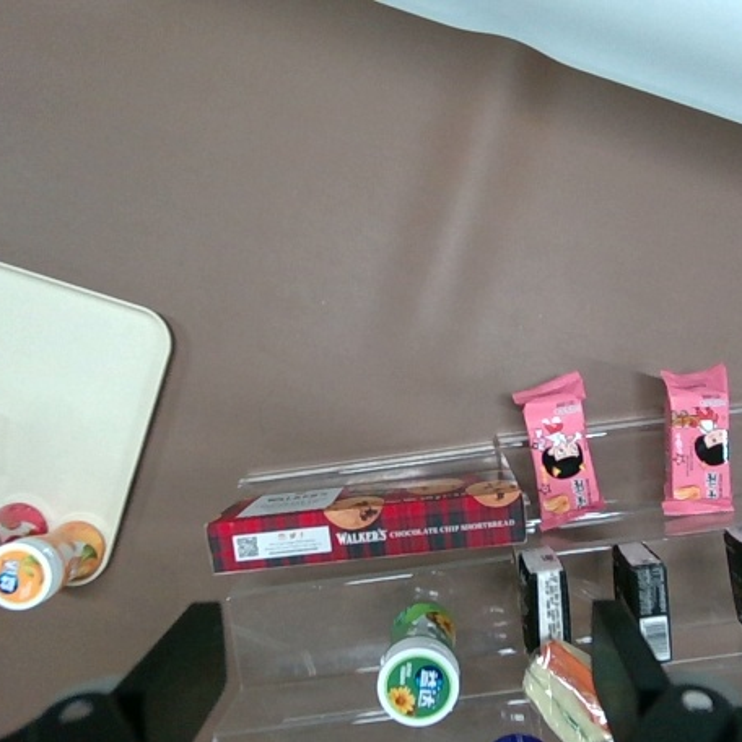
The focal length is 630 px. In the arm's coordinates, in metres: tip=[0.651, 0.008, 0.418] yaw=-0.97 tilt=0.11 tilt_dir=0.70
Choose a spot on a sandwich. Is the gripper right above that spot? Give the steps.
Sandwich: at (568, 692)
Spot straight below the gripper: (450, 439)
Gap right in the image ≈ 0.077 m
Gap up in the image ≈ -0.146 m
Image right, in the arm's axes = (cos(yaw), sin(yaw)) = (cos(-0.97), sin(-0.97)) = (0.565, -0.825)
Image up, in the arm's axes = (-sin(yaw), cos(yaw)) = (0.825, 0.565)
Move = gap right × image right + gap up × image up = 0.077 × (0.565, -0.825) + (-0.146) × (0.825, 0.565) = (-0.077, -0.146) m
New position = tip + move = (0.651, 0.008) + (-0.077, -0.146) = (0.574, -0.138) m
Length of the move = √((-0.077)² + (-0.146)²) = 0.165 m
Lined up (within 0.02 m)? 0.165 ≥ 0.02, so no
